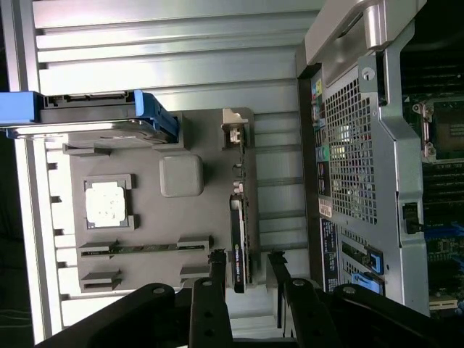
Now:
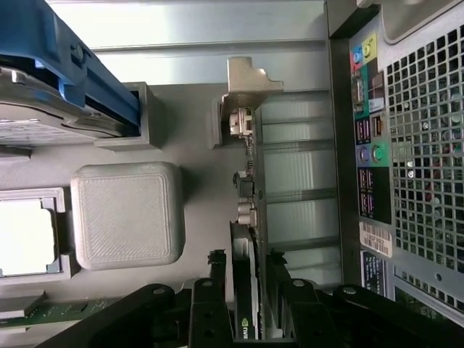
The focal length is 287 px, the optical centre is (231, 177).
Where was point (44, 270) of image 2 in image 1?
[118, 224]
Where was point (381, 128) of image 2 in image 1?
[325, 137]
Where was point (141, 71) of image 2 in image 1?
[177, 101]
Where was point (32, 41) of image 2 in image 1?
[150, 111]
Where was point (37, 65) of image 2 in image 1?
[150, 119]
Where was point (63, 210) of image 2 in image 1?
[130, 188]
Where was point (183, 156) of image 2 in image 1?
[204, 155]
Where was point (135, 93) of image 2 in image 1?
[175, 117]
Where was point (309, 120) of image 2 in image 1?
[287, 131]
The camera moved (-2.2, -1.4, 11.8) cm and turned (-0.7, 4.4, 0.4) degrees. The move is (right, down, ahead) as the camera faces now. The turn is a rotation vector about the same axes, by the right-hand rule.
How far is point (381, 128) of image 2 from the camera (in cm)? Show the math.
In image 1: (325, 137)
Lens distortion: small
Without the rotation = (325, 137) rotated by (0.7, -4.4, -0.4) degrees = (301, 134)
Disparity in x = 301 - 381 = -80 px
Pixels from centre = 301 - 231 = 70 px
Depth = (focal length · move right - pixels from centre · move ahead) / disparity = (287 · (-2.2) - 70 · 11.8) / (-80) = (-631.4 - 826) / (-80) = -1457.4 / (-80) = 18.2 cm
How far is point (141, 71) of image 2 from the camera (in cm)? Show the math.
In image 1: (177, 101)
Lens distortion: small
Without the rotation = (177, 101) rotated by (0.7, -4.4, -0.4) degrees = (153, 96)
Disparity in y = 96 - 71 = 25 px
Pixels from centre = 96 - 177 = -81 px
Depth = (focal length · move down - pixels from centre · move ahead) / disparity = (287 · (-1.4) - (-81) · 11.8) / 25 = (-401.8 - (-955.8)) / 25 = 554 / 25 = 22.2 cm
